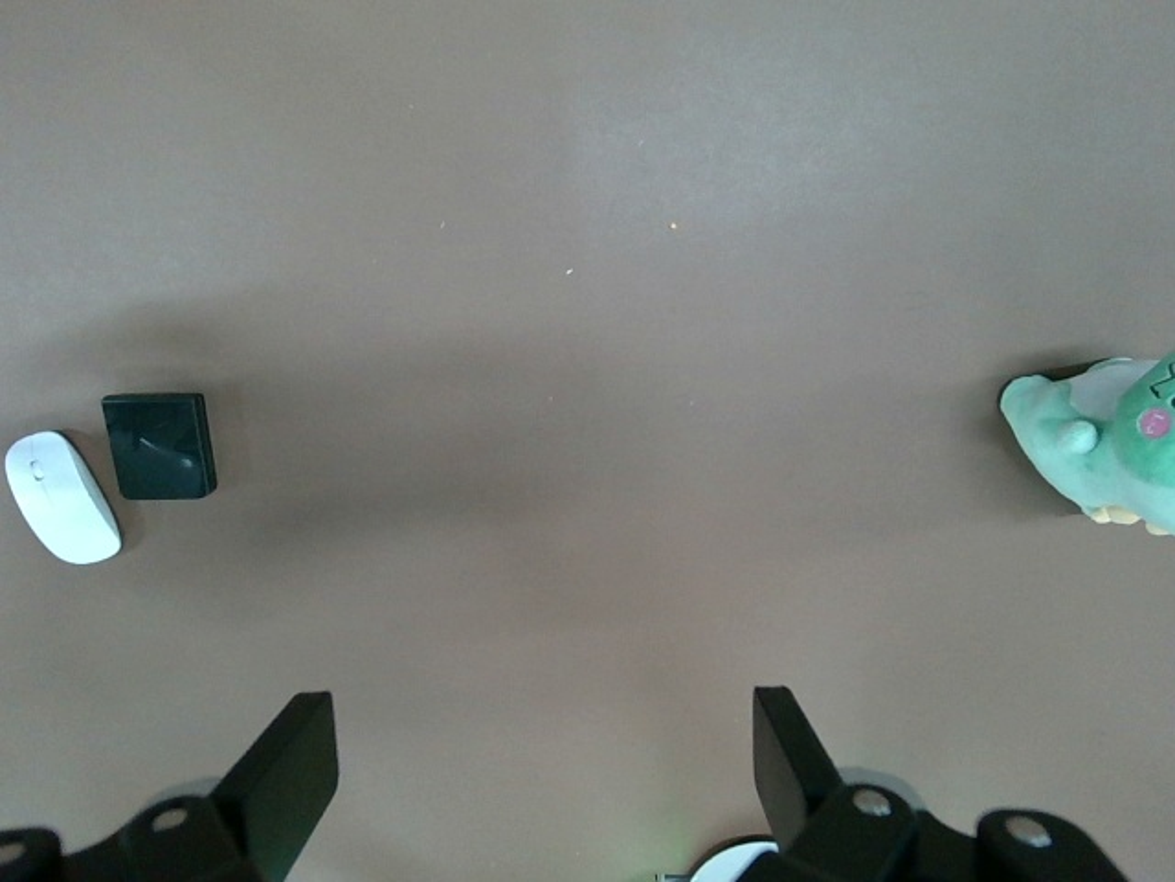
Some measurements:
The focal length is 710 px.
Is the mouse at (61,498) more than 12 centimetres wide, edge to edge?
no
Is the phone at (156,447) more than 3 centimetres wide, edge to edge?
yes
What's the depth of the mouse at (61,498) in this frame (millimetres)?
557 millimetres
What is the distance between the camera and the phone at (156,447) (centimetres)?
54.6 centimetres
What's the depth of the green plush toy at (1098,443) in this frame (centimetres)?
46.5 centimetres
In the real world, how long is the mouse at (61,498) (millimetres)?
112 millimetres
